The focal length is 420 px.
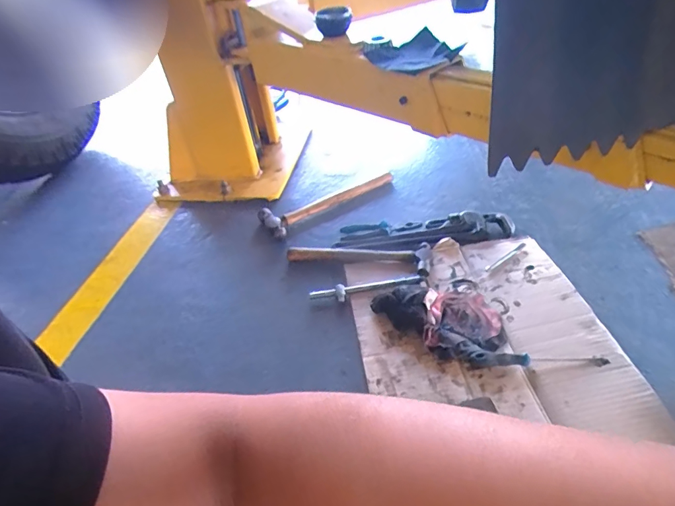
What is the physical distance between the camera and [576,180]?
3.757 ft

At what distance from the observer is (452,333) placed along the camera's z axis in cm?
77.6

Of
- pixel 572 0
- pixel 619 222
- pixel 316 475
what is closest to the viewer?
pixel 316 475

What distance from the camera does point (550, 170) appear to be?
1210mm

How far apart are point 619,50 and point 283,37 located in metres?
0.633

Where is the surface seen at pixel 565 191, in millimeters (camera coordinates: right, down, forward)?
(608, -165, 1125)

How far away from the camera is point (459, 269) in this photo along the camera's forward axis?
931 mm

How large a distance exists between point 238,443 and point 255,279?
2.549 feet

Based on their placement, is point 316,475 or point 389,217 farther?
point 389,217

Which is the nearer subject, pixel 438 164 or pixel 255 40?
pixel 255 40

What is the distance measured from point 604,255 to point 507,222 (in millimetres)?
213

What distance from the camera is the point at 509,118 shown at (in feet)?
1.513

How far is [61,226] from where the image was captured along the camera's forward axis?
49.25 inches

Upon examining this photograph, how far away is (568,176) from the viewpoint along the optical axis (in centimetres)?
117.6

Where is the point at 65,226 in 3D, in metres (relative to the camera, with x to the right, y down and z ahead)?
(-0.808, -0.077, 1.248)

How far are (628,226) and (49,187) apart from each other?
175.4cm

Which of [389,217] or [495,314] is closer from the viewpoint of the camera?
[495,314]

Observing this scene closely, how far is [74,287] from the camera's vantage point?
110.0 cm

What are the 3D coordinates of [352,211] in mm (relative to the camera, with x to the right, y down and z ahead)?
(40, -114, 1145)

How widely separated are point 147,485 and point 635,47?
22.85 inches

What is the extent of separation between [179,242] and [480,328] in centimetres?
80.0

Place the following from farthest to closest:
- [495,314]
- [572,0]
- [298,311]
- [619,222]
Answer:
[619,222], [298,311], [495,314], [572,0]

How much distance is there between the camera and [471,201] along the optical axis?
3.691 ft
